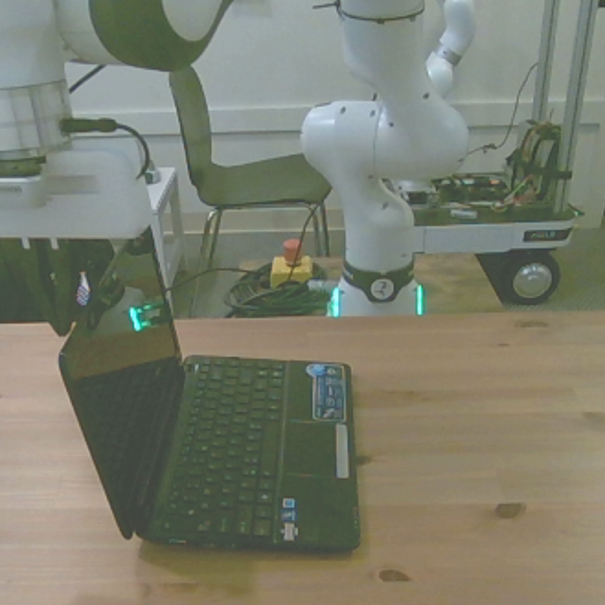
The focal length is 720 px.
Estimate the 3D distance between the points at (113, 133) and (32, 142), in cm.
6.3
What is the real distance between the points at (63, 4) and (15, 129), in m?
0.105
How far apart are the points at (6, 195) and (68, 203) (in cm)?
5.7
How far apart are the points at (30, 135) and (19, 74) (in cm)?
4.4
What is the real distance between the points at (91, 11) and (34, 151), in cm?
11.6
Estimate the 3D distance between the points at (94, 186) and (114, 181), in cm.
2.1
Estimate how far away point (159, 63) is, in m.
0.560
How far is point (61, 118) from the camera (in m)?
0.582
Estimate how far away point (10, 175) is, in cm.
60.7
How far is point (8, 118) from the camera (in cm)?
55.6
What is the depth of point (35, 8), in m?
0.539
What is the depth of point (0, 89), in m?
0.546
